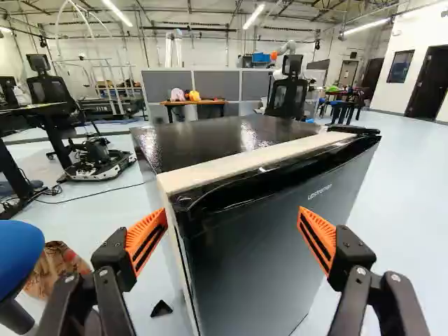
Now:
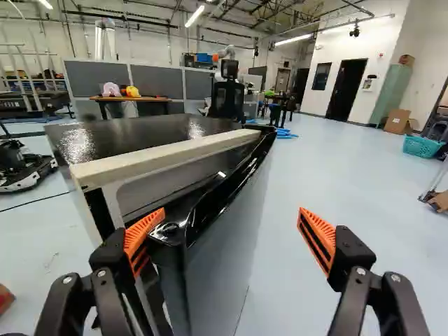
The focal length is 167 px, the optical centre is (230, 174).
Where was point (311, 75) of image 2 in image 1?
[386, 66]
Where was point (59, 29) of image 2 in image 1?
[137, 44]
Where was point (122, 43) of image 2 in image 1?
[186, 52]
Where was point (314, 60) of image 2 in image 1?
[390, 48]
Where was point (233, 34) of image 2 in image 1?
[292, 29]
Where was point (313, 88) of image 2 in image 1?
[388, 81]
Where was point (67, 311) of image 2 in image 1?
on the gripper
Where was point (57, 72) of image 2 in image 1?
[135, 81]
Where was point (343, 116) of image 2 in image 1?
[429, 114]
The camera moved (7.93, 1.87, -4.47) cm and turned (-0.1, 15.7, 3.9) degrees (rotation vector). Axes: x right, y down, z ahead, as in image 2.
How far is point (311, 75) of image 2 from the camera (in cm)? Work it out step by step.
Match in image 1: (386, 66)
Lens distortion: too large to triangulate
Estimated depth ≈ 669.9 cm
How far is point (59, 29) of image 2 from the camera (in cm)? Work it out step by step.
Match in image 1: (137, 44)
Lens distortion: too large to triangulate
Estimated depth ≈ 397.8 cm
